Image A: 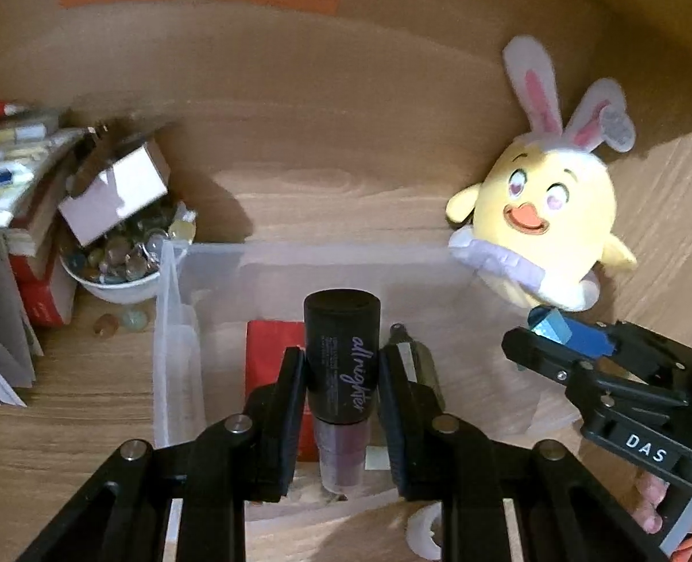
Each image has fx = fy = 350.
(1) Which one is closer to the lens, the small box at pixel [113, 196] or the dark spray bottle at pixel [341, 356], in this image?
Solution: Of the small box at pixel [113, 196] and the dark spray bottle at pixel [341, 356], the lower depth value goes to the dark spray bottle.
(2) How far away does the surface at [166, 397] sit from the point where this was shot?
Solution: The surface at [166, 397] lies at roughly 13.1 cm from the camera.
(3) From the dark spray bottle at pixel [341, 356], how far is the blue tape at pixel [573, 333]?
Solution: From the dark spray bottle at pixel [341, 356] to the blue tape at pixel [573, 333] it is 15.1 cm.
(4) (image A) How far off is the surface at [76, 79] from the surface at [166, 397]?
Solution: The surface at [166, 397] and the surface at [76, 79] sit about 23.0 cm from each other.
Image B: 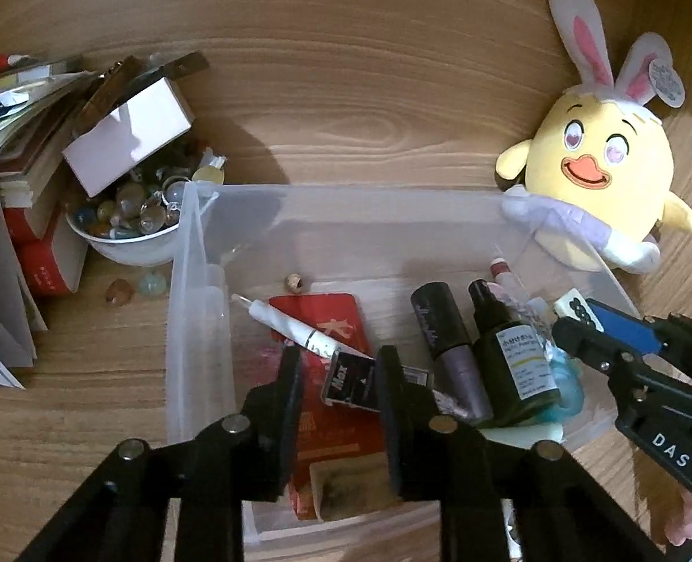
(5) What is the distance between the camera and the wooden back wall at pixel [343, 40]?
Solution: Measured from the camera, the wooden back wall at pixel [343, 40] is 21.2 cm away.
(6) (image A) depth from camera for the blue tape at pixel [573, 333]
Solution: In camera coordinates, the blue tape at pixel [573, 333] has a depth of 17.6 cm.
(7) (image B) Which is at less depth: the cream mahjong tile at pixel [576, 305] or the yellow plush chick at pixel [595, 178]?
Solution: Checking the cream mahjong tile at pixel [576, 305] against the yellow plush chick at pixel [595, 178], the one with less depth is the cream mahjong tile.
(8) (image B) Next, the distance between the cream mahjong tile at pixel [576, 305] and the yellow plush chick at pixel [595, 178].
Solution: Measured in 3D, the distance from the cream mahjong tile at pixel [576, 305] to the yellow plush chick at pixel [595, 178] is 14.0 cm.
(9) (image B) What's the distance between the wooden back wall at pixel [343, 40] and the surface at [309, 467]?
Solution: distance from the wooden back wall at pixel [343, 40] to the surface at [309, 467] is roughly 26.1 cm
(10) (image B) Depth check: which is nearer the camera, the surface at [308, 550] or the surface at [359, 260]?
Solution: Out of the surface at [308, 550] and the surface at [359, 260], closest to the camera is the surface at [308, 550].
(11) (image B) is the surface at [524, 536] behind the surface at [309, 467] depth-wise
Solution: no
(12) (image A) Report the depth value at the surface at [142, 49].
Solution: The surface at [142, 49] lies at roughly 17.6 cm from the camera.
